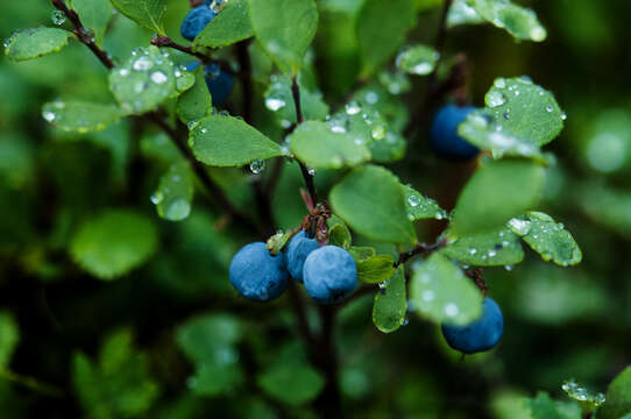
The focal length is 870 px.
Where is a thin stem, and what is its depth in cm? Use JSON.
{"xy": [298, 122], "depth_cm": 12.7}
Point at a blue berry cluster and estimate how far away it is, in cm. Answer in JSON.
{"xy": [297, 264], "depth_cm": 12.0}
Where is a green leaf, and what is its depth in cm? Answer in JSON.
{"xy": [497, 196], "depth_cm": 10.2}
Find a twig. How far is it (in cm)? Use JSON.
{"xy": [177, 47], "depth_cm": 12.8}
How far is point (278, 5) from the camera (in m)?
0.115
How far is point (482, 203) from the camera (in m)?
0.103
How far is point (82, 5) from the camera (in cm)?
12.9
